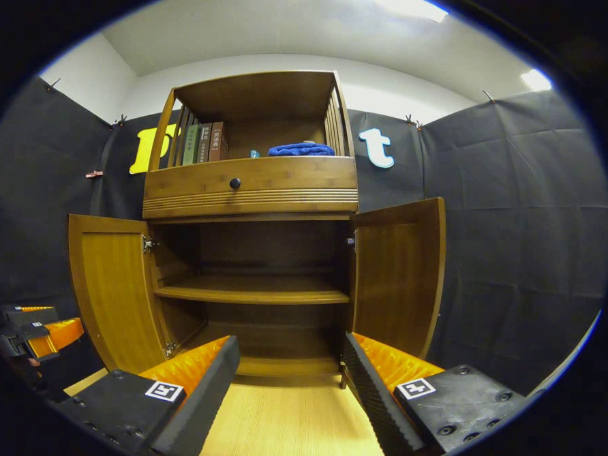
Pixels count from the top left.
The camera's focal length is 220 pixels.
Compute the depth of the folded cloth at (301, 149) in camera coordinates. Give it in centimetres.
61.2
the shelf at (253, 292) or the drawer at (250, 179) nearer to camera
drawer
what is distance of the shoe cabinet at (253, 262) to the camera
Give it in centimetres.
88.8
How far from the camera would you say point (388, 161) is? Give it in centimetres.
117.3
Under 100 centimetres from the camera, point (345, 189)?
yep
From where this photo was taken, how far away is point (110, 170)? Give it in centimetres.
82.0
